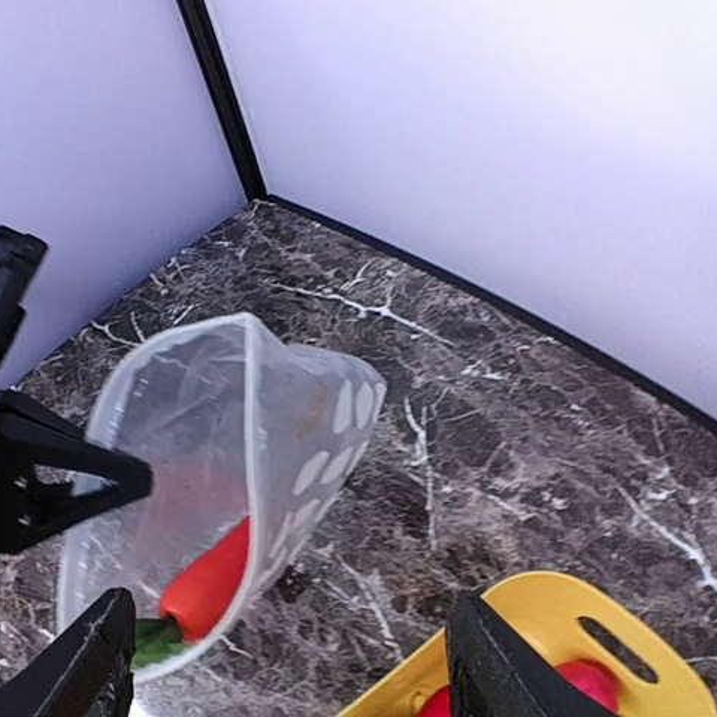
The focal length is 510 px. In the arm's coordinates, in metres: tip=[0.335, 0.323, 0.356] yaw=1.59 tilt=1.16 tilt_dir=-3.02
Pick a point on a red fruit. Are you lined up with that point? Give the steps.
Red fruit: pixel (590, 678)
Going straight down, the gripper lands at: (379, 686)
Error right in the picture ≈ 0.148 m
Error up in the picture ≈ -0.017 m
Picture right, in the arm's axes = (cos(yaw), sin(yaw)) = (cos(1.59), sin(1.59)) = (-0.019, 1.000)
Picture up, in the arm's axes = (-sin(yaw), cos(yaw)) = (-1.000, -0.019)
Move = error right × picture right + error up × picture up = 0.148 × (-0.019, 1.000) + (-0.017) × (-1.000, -0.019) = (0.014, 0.148) m
Goal = tip + move = (0.335, 0.323) + (0.014, 0.148) = (0.349, 0.471) m
Distance to move = √(0.014² + 0.148²) = 0.149 m
Lined up (within 0.02 m)? 0.149 ≥ 0.02, so no
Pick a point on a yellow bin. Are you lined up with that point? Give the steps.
Yellow bin: pixel (544, 605)
Going straight down, the gripper lands at: (379, 686)
Error right in the picture ≈ 0.121 m
Error up in the picture ≈ 0.045 m
Picture right, in the arm's axes = (cos(yaw), sin(yaw)) = (cos(1.59), sin(1.59)) = (-0.019, 1.000)
Picture up, in the arm's axes = (-sin(yaw), cos(yaw)) = (-1.000, -0.019)
Move = error right × picture right + error up × picture up = 0.121 × (-0.019, 1.000) + 0.045 × (-1.000, -0.019) = (-0.047, 0.120) m
Goal = tip + move = (0.335, 0.323) + (-0.047, 0.120) = (0.288, 0.443) m
Distance to move = √((-0.047)² + 0.120²) = 0.129 m
Lined up (within 0.02 m)? 0.129 ≥ 0.02, so no
